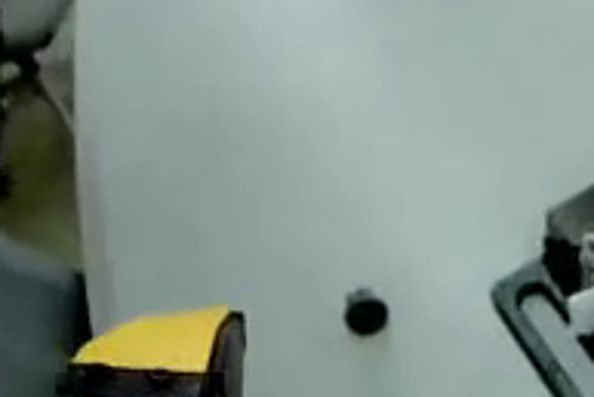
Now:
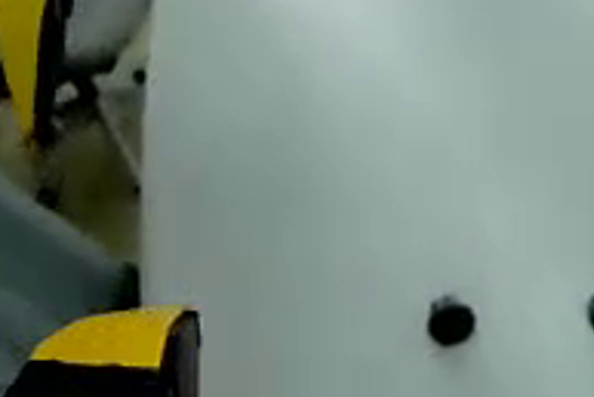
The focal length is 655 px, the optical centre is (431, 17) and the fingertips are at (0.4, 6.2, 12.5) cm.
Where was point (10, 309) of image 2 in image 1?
out of view
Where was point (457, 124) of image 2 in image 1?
[374, 111]
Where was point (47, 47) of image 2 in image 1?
out of view
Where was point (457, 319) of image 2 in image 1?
[372, 312]
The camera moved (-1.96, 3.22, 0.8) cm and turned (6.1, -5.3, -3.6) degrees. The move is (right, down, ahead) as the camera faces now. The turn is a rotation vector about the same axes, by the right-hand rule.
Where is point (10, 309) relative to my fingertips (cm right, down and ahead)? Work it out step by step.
In image 1: out of view, so can't triangulate
Estimated depth ≈ 21.3 cm
Right of the camera ≈ -17.6 cm
Down from the camera ≈ 12.2 cm
Offset = (right, down, depth) - fingertips = (-17.6, 12.2, 21.3) - (0.4, 6.2, 12.5) = (-18.0, 6.0, 8.8) cm
If I closed now, would that point be between the fingertips? no
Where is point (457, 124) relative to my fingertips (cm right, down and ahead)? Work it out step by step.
In image 1: (374, 111)
Lens distortion: small
With the camera's turn undone = (374, 111) rotated by (-6.1, 5.3, 3.6) degrees = (426, 181)
Disparity in y = 181 - 124 = 57 px
Pixels from centre = 181 - 17 = 164 px
Depth = (focal length * move down - pixels from centre * move ahead) / disparity = (655 * 3.22 - 164 * 0.8) / 57 = (2109.1 - 131.2) / 57 = 1977.9 / 57 = 34.7 cm
Right of the camera = (x - centre x) * depth / focal length = (457 - 431) * 34.7 / 655 = 1.4 cm
Down from the camera = (y - centre y) * depth / focal length = (124 - 17) * 34.7 / 655 = 5.7 cm
Offset = (right, down, depth) - fingertips = (1.4, 5.7, 34.7) - (0.4, 6.2, 12.5) = (1.0, -0.5, 22.2) cm
If I closed now, would that point be between the fingertips? no
